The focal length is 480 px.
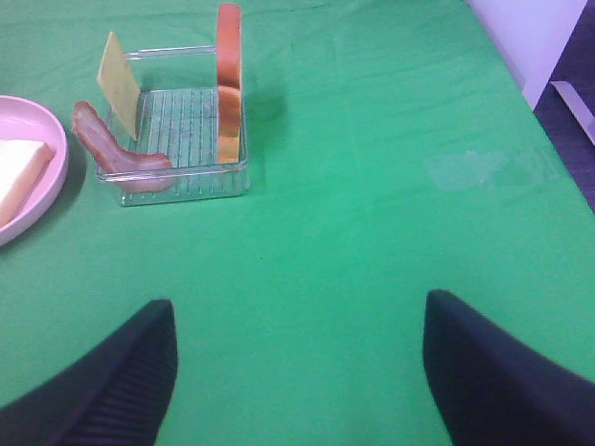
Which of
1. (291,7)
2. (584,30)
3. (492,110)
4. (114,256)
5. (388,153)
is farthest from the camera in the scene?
(584,30)

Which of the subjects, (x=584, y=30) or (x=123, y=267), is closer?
(x=123, y=267)

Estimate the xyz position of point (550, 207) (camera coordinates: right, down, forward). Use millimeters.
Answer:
(233, -15, 446)

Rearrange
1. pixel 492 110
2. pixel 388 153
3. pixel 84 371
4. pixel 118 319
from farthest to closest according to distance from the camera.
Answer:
pixel 492 110 → pixel 388 153 → pixel 118 319 → pixel 84 371

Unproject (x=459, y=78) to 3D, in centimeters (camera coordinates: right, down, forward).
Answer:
(19.0, -16.9, 56.1)

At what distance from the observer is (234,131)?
1.408 ft

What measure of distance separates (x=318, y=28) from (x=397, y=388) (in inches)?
18.44

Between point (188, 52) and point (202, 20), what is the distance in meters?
0.13

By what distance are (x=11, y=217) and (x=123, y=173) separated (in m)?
0.11

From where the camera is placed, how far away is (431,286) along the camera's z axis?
0.40 m

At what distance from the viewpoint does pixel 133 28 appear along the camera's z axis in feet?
2.05

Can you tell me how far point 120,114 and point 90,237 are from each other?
0.431ft

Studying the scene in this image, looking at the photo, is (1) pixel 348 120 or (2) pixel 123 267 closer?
(2) pixel 123 267

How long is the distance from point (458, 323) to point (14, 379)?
361 millimetres

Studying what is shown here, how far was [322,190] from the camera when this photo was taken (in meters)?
0.46

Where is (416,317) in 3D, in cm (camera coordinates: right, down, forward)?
(9.3, 7.4, 38.2)

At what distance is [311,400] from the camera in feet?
1.13

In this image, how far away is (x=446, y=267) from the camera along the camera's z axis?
0.41 meters

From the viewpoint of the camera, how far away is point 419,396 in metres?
0.35

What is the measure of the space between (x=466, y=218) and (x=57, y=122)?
405 mm

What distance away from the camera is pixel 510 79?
22.01 inches

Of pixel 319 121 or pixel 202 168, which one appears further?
pixel 319 121

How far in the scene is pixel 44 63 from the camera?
1.897 feet
